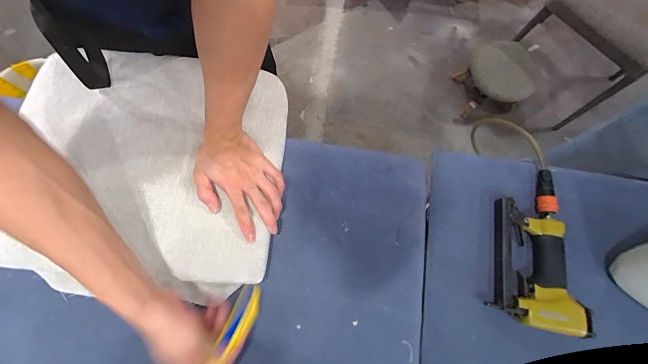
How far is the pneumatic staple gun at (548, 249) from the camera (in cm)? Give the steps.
Edge pixels: (541, 169), (589, 338)
Real size ≈ 28.3 cm
Size in pixels = √((589 - 541)² + (338 - 169)²) = 176 px
Focal length ≈ 290 px
Distance = focal length · real size / size in pixels = 290 · 28.3 / 176 = 46.6 cm
